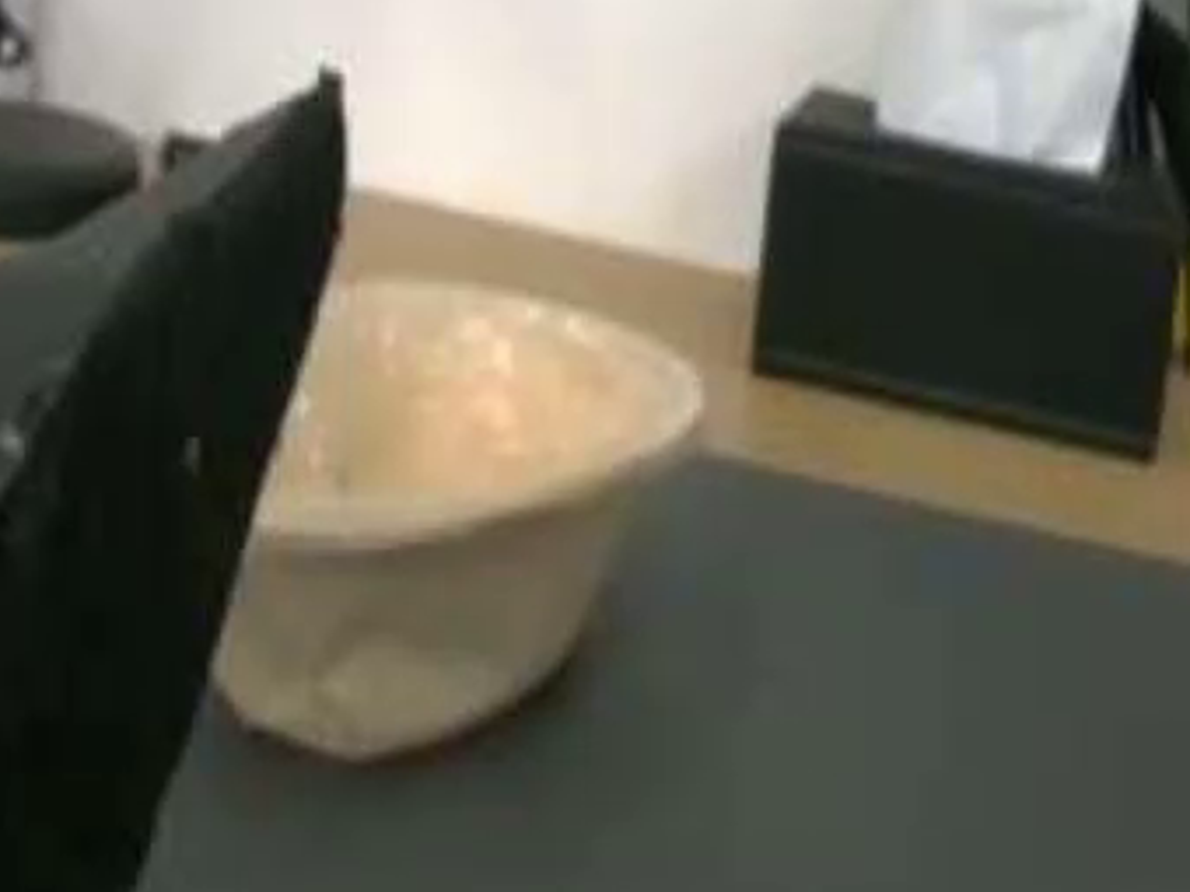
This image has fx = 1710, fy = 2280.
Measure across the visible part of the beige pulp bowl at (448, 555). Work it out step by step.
True size: about 15.9 cm
Opposite edges: (382, 758), (531, 302)
Size in pixels = sqrt((531 - 382)^2 + (758 - 302)^2) = 480 px
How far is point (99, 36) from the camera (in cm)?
103.7
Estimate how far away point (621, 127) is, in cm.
100.2
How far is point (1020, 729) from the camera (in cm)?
55.8
